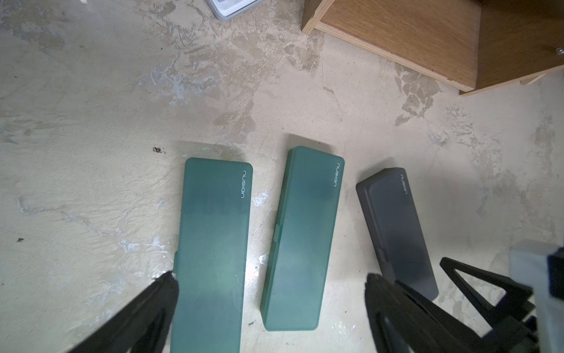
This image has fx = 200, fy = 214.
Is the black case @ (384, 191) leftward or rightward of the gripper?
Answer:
right
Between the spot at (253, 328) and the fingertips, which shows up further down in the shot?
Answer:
the spot at (253, 328)
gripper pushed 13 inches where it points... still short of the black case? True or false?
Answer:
false
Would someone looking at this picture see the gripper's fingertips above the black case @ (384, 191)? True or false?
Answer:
false
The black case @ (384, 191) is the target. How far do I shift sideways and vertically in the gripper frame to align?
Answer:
right by 5.8 inches, down by 2.1 inches
